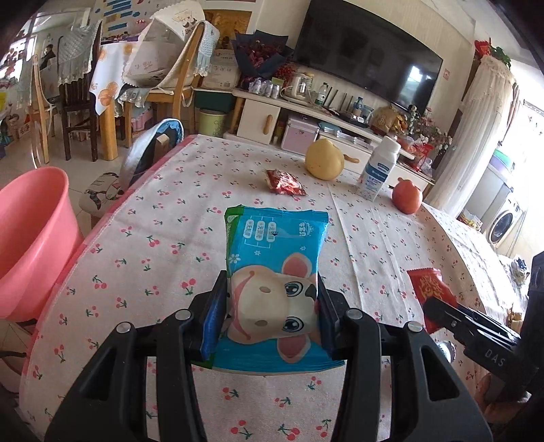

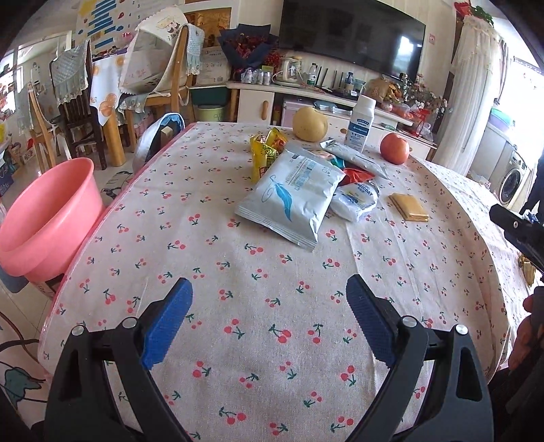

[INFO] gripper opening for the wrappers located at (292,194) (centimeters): 8
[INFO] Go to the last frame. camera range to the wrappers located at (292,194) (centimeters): 23
